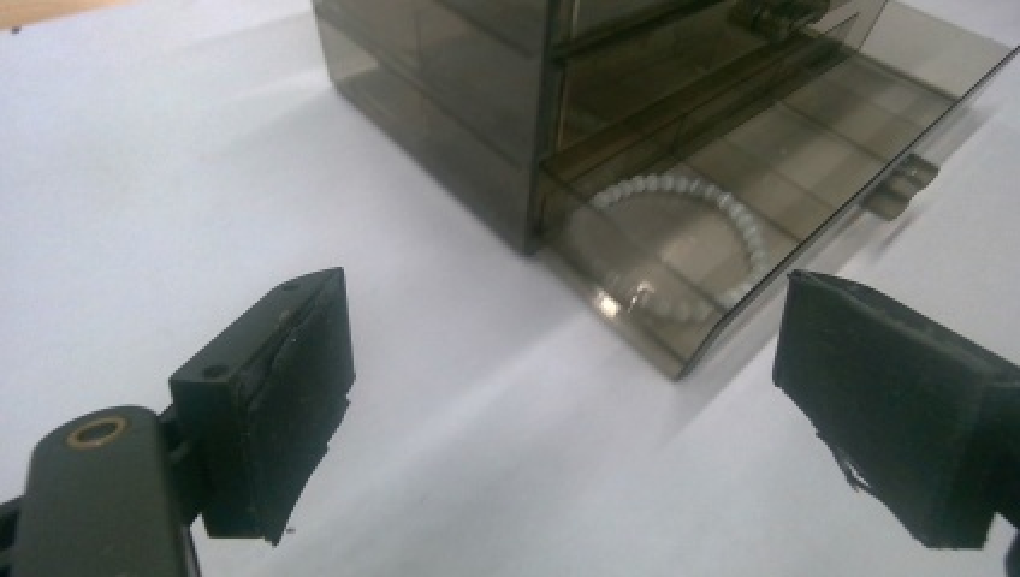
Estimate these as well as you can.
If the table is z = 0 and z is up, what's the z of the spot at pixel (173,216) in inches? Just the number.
0.0
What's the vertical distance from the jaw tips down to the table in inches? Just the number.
1.7
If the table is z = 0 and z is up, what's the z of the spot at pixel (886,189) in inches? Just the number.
0.8
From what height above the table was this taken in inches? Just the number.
5.2
